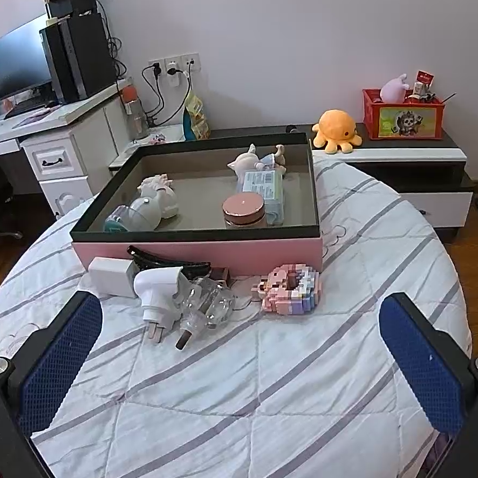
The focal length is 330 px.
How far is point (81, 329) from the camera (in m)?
0.092
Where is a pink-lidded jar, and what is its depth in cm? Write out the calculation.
Location: (243, 211)
Endpoints: (222, 209), (265, 209)
Size in pixels = 265 - 222 = 43 px
Physical size ~ 4.4 cm
Depth = focal length * physical size / size in pixels = 330 * 4.4 / 43 = 33.8 cm
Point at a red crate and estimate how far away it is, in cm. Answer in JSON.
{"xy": [404, 115], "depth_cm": 118.4}
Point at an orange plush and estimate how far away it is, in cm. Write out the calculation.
Location: (335, 131)
Endpoints: (337, 109), (337, 152)
Size in pixels = 152 - 109 = 43 px
Physical size ~ 16.4 cm
Depth = focal length * physical size / size in pixels = 330 * 16.4 / 43 = 125.9 cm
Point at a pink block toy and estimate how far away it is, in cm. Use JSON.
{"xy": [291, 288], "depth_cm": 30.6}
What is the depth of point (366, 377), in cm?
21.8
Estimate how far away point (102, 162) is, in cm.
131.9
